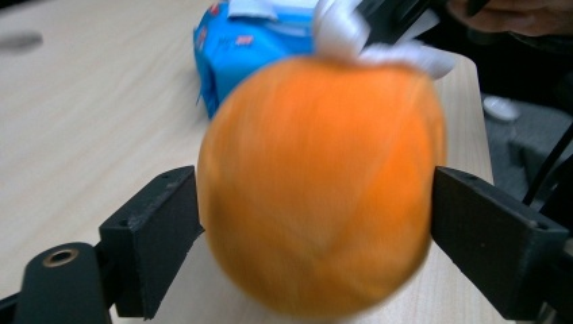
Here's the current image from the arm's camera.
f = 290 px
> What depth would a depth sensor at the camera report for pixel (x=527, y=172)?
About 1193 mm.
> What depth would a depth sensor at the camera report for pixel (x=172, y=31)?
About 381 mm.
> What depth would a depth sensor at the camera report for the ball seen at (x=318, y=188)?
About 94 mm.
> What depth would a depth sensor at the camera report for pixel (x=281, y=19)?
About 246 mm.
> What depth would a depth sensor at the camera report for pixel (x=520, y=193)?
About 1115 mm.
